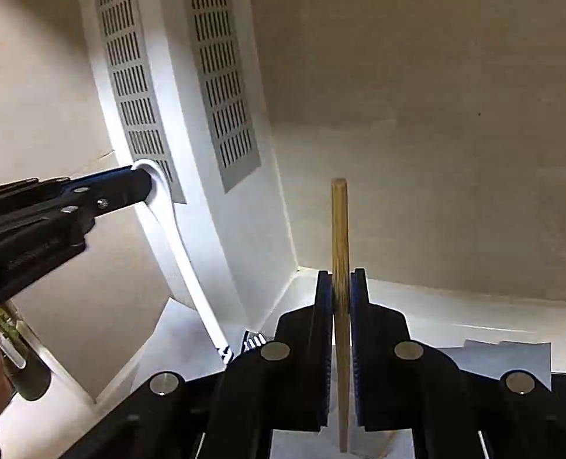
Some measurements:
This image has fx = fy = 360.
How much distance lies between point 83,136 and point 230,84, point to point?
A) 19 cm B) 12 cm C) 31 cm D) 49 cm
A)
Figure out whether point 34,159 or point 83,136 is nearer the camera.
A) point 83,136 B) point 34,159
B)
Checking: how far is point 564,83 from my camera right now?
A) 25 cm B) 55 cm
A)
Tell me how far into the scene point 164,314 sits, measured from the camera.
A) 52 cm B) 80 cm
A)
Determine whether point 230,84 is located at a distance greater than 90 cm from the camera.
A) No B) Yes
A)
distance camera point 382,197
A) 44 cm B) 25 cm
A)
